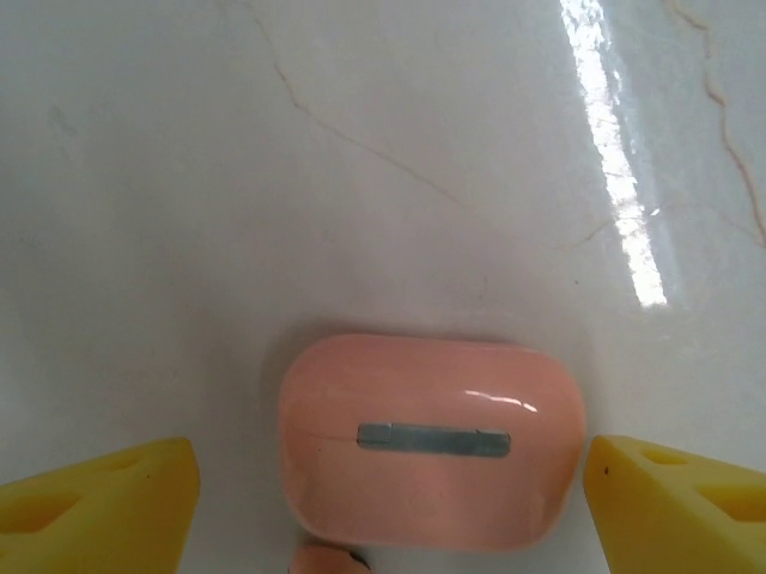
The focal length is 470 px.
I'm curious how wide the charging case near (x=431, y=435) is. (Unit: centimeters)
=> 4.1 cm
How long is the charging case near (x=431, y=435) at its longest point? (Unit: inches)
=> 2.3 in
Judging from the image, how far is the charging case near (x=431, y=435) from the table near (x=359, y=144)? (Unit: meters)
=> 0.056 m
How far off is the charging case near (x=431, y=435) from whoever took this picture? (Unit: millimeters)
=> 85 mm
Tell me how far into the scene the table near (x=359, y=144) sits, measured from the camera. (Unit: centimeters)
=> 9.0 cm
